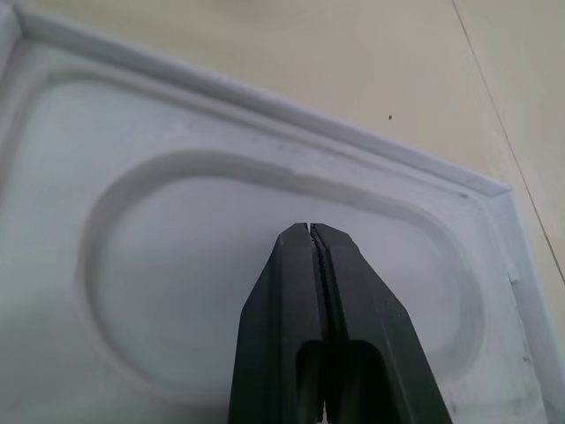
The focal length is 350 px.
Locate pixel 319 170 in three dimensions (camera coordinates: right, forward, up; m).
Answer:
(0.013, 0.110, 0.013)

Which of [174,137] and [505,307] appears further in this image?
[505,307]

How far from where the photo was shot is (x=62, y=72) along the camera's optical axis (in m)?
0.086

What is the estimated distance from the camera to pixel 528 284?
0.458 feet

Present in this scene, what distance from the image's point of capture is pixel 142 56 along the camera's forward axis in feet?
0.309

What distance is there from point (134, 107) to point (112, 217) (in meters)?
0.031

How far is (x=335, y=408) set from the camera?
62 millimetres

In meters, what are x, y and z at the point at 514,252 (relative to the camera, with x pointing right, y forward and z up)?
(0.100, 0.146, -0.017)

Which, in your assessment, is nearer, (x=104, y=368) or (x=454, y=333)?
(x=104, y=368)

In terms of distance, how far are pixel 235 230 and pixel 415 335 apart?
5.1cm

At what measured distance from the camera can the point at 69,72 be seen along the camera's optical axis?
86mm

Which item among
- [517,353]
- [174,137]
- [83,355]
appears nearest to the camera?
[83,355]

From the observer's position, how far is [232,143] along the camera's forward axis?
99 millimetres

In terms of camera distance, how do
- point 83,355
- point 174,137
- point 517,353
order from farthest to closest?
1. point 517,353
2. point 174,137
3. point 83,355

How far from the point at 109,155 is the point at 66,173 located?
0.034 ft

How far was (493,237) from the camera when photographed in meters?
0.150

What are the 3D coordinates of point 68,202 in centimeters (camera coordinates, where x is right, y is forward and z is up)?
(-4.7, 7.8, 0.2)

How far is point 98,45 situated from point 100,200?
0.042m

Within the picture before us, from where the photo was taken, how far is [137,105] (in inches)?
3.64

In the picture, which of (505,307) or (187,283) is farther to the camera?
(505,307)

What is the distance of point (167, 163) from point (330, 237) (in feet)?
0.150

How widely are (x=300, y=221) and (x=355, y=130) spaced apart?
3.8 centimetres

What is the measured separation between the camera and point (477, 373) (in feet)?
0.370
